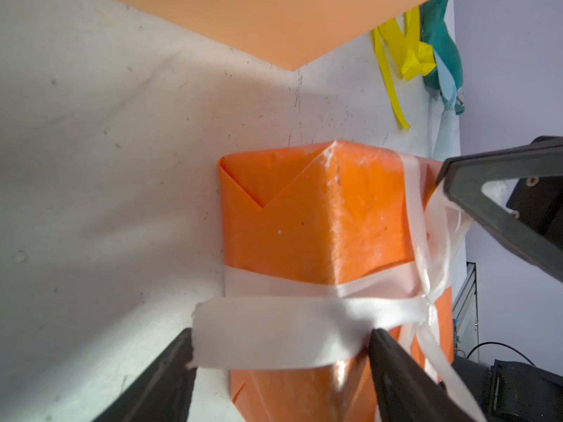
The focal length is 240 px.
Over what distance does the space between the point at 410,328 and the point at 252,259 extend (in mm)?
79

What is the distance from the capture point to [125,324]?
4.31 inches

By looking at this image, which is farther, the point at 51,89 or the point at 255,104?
the point at 255,104

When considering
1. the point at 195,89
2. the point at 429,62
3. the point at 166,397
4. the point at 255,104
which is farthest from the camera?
the point at 429,62

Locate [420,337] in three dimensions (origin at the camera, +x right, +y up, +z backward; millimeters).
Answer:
(67, -57, -113)

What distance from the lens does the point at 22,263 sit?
0.09 meters

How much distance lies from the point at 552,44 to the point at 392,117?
0.42 m

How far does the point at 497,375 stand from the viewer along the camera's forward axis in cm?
31.1

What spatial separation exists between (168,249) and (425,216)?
0.13 metres

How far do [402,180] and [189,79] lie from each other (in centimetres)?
11.8

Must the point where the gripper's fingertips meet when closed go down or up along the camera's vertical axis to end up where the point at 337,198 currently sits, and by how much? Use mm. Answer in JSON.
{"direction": "up", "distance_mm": 54}

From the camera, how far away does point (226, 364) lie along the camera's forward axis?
8.8cm

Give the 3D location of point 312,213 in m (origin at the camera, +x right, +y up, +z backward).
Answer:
(0.011, -0.001, -0.086)

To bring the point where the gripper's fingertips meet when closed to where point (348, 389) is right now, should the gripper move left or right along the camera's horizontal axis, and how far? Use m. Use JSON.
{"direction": "right", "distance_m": 0.021}

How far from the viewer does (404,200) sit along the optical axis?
11.2cm

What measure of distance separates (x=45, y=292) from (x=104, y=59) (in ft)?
0.30

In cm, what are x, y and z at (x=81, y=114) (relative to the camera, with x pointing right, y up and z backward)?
(-8.1, 3.7, -9.8)

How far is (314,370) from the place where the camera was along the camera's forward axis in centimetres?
8.5

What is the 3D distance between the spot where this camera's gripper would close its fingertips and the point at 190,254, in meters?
0.07

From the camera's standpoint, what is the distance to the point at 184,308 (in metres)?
0.13

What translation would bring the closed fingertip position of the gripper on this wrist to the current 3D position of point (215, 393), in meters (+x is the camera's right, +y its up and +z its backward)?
(-0.040, -0.049, -0.043)

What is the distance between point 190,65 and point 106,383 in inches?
5.73

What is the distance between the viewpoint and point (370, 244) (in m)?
0.10

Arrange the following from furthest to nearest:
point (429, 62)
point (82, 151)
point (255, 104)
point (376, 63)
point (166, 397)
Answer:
point (429, 62) > point (376, 63) > point (255, 104) > point (82, 151) > point (166, 397)

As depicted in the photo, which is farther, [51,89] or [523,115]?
[523,115]

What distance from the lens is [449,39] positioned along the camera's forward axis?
386 millimetres

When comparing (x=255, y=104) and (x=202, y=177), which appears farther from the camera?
(x=255, y=104)
